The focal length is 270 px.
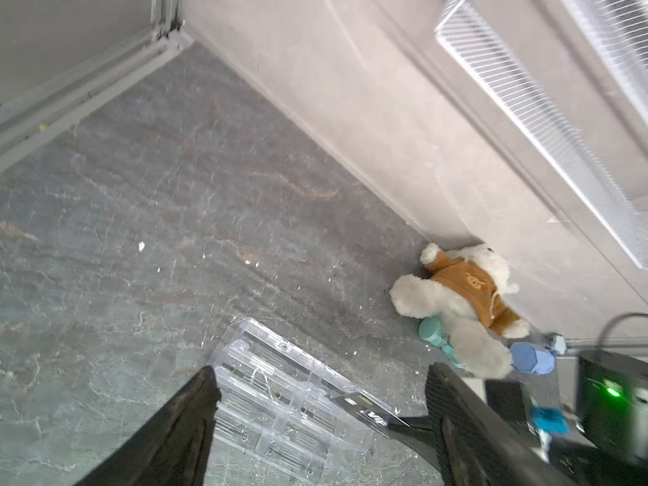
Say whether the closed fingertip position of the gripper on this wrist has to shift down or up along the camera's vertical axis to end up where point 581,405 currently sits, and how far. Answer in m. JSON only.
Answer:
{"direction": "down", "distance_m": 0.076}

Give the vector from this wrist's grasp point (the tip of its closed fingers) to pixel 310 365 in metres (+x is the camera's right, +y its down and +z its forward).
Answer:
(-0.020, 0.117, 0.302)

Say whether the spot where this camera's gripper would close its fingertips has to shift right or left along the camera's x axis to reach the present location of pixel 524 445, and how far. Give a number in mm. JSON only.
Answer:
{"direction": "right", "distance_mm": 46}

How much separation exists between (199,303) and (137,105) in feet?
0.907

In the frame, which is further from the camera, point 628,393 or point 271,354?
point 271,354

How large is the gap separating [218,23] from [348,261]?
450mm

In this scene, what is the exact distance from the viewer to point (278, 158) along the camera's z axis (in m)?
0.474

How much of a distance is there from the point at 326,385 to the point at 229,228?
0.836ft

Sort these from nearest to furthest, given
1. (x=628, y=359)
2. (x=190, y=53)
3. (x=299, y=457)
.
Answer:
(x=628, y=359) → (x=299, y=457) → (x=190, y=53)

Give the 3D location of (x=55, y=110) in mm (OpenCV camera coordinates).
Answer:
(-343, -158, 340)

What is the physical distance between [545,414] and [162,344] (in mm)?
356

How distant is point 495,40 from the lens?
0.340m

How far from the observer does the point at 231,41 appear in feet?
1.554

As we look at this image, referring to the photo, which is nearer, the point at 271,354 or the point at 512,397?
the point at 512,397

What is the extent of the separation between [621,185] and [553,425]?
1.442 ft

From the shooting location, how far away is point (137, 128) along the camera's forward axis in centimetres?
37.0

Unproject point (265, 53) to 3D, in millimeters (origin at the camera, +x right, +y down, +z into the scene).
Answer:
(-104, -314, 467)

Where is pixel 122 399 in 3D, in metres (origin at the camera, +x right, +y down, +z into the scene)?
(-0.208, 0.150, 0.287)

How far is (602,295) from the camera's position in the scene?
600mm

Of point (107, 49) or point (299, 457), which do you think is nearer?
point (299, 457)

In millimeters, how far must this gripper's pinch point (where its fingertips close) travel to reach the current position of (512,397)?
164

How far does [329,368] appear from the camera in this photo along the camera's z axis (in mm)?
411

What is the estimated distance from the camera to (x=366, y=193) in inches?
22.07

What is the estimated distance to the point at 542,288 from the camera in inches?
25.51

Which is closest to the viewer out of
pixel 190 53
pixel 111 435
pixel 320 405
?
pixel 111 435

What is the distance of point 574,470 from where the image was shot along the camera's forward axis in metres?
0.219

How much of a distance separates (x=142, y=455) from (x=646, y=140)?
596 millimetres
